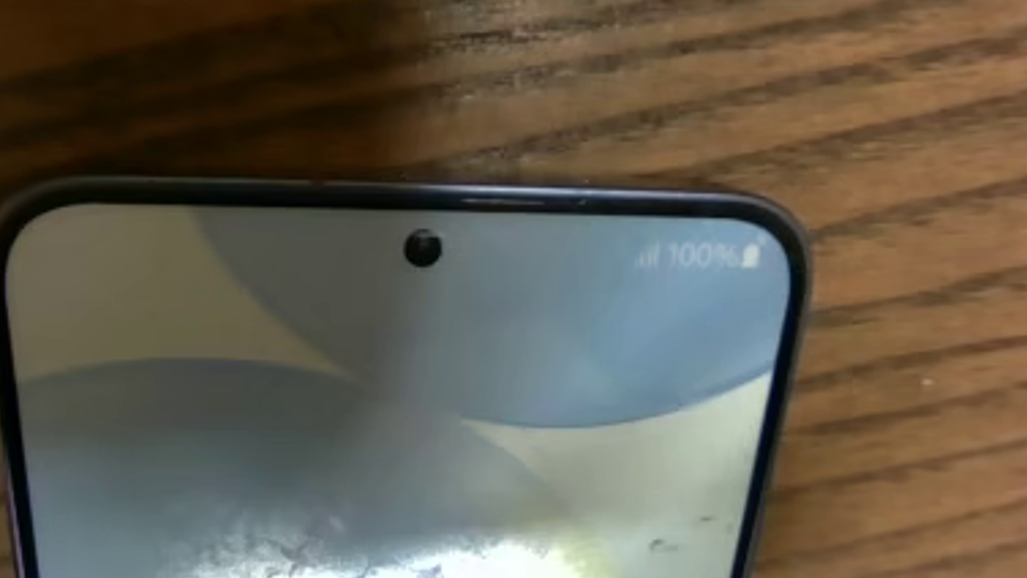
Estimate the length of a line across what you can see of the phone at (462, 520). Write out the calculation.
Actual span ≈ 8.2 cm
Edges: (14, 520), (758, 520)
Span in pixels = 758 - 14 = 744 px
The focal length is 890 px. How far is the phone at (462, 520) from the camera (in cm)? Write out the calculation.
Distance from the camera = focal length · actual span / span in pixels = 890 · 8.2 / 744 = 9.8 cm
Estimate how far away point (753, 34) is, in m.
0.084
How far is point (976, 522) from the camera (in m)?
0.109
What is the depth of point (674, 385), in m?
0.096
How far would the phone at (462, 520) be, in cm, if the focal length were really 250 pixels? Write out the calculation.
Distance from the camera = focal length · actual span / span in pixels = 250 · 8.2 / 744 = 2.8 cm
